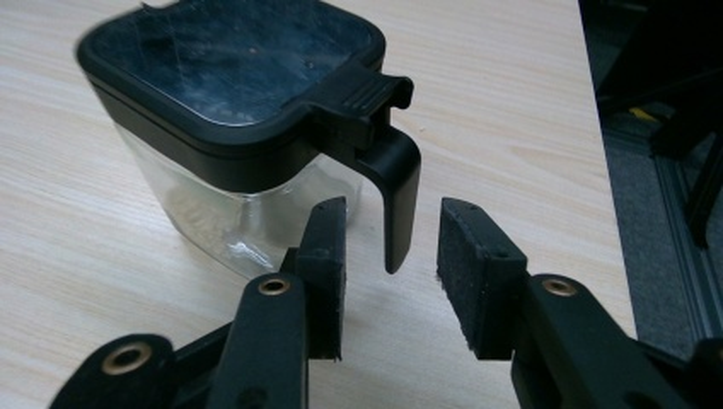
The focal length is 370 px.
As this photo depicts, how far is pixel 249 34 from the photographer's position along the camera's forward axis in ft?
0.369

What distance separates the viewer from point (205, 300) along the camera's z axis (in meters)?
0.153

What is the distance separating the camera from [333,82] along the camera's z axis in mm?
100

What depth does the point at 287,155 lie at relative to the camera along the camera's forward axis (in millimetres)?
95

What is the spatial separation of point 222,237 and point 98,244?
0.058 metres

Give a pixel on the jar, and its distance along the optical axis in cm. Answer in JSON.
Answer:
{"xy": [231, 128], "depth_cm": 8.8}

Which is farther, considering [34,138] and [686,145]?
[686,145]

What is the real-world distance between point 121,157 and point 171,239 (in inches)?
2.54

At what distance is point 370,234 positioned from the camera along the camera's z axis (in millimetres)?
178

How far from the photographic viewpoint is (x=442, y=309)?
0.158 m

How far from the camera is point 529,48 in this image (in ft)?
0.980

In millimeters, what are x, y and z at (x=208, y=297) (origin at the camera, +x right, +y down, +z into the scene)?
(-63, 39, 153)

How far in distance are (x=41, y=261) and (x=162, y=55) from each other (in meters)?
0.119

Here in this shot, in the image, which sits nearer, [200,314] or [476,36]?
[200,314]

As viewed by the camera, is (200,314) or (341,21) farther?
(200,314)

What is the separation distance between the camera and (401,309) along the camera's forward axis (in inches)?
6.16

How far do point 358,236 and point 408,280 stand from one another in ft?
0.103

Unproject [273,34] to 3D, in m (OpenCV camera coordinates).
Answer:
(-0.027, -0.052, 0.114)
